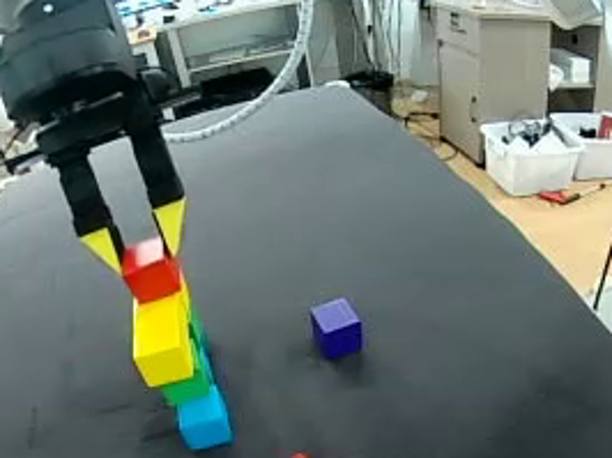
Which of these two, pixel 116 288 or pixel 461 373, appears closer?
pixel 461 373

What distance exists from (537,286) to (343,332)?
197 mm

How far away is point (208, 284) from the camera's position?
0.462 metres

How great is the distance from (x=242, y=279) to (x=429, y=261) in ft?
0.590

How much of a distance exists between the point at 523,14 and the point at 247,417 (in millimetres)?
2084

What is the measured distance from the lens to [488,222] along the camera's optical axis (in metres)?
0.502

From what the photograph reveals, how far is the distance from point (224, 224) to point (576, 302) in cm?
37.9

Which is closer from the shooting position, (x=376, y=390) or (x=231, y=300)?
(x=376, y=390)

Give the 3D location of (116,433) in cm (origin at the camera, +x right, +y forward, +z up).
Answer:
(-14.4, 32.3, -15.2)

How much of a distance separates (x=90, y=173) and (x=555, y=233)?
5.990 feet

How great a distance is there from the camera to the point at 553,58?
211.1 centimetres

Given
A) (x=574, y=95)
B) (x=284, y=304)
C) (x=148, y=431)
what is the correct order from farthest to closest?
(x=574, y=95) → (x=284, y=304) → (x=148, y=431)

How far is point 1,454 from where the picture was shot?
0.310 metres

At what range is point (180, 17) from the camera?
96.45 inches

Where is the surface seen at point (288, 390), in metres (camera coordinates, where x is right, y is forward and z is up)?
(-0.012, 0.346, -0.119)

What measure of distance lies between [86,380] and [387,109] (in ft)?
8.410

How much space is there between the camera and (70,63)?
0.226 metres

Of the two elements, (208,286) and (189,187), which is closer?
(208,286)

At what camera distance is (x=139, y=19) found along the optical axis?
2681 millimetres

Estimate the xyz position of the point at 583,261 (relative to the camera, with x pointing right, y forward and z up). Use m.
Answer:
(1.029, 1.595, -0.059)

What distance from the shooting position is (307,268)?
46.5 centimetres

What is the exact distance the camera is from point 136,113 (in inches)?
11.24

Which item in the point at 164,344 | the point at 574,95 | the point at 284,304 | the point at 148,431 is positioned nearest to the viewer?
the point at 164,344
